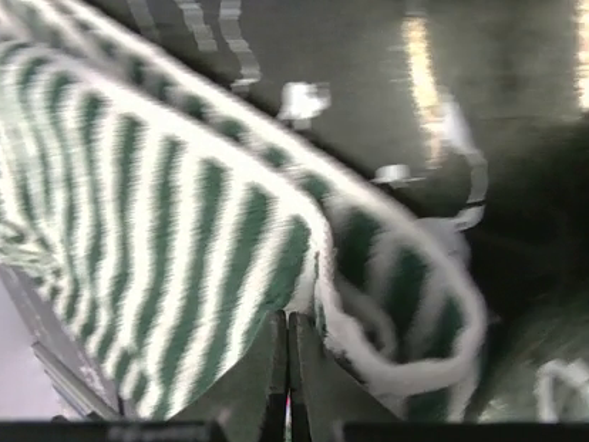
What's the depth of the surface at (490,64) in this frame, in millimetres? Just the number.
97
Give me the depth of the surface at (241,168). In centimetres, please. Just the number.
15.3
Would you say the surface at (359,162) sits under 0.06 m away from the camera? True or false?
false
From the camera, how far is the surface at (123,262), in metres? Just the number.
0.219
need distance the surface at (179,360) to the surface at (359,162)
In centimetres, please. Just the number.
12.6
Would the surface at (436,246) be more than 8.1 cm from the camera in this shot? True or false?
true
